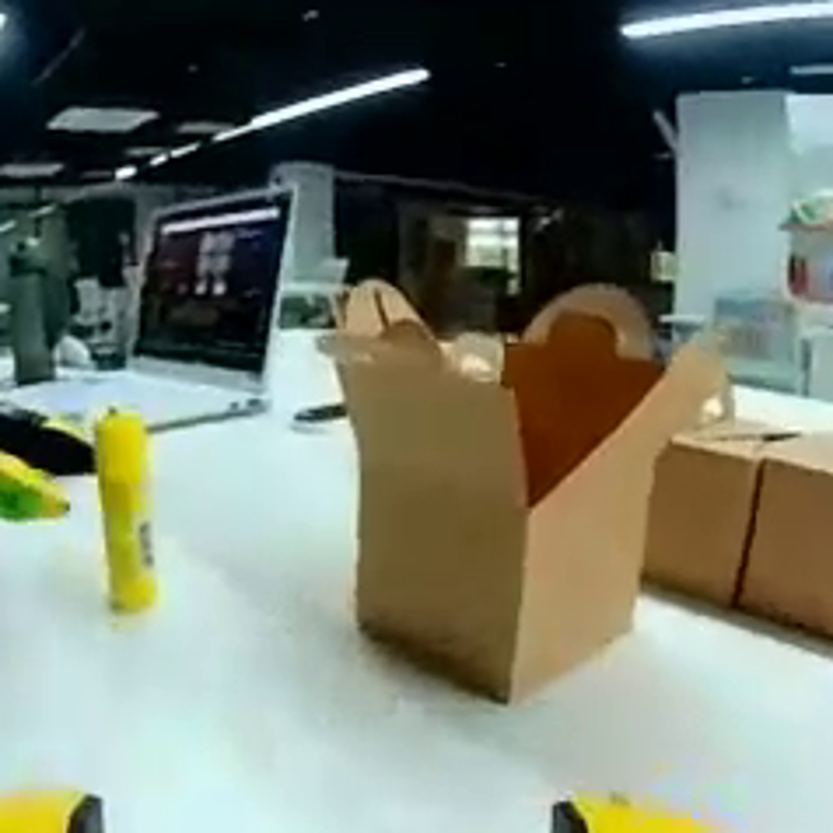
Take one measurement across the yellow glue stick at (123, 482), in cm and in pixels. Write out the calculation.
Real size ≈ 10.0 cm
Opposite edges: (120, 410), (130, 610)
Size in the image = sqrt((130 - 120)^2 + (610 - 410)^2) = 200 px
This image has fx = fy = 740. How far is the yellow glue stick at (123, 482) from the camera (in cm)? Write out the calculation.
Depth = focal length * real size / size in the image = 740 * 10.0 / 200 = 37.0 cm
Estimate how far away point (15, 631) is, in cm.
33.3
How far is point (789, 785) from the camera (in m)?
0.20
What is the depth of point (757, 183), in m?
4.30
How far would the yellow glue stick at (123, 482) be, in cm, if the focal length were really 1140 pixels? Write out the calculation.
Depth = focal length * real size / size in the image = 1140 * 10.0 / 200 = 57.0 cm
